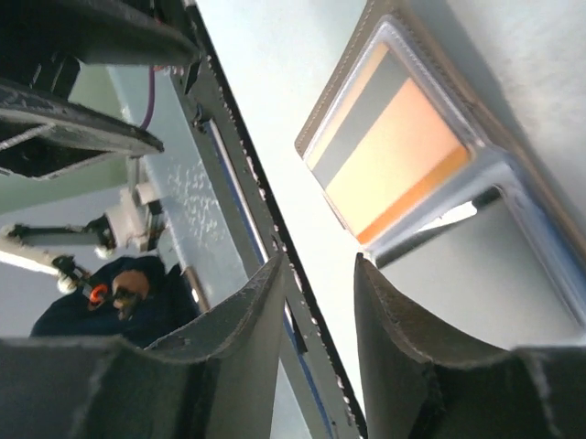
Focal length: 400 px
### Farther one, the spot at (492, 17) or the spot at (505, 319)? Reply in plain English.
The more distant is the spot at (505, 319).

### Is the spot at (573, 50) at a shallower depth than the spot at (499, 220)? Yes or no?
Yes

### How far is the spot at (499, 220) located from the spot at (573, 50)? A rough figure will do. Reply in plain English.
Straight line: 6 cm.

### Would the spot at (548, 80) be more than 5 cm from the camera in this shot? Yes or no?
Yes

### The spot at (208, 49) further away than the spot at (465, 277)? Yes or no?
Yes

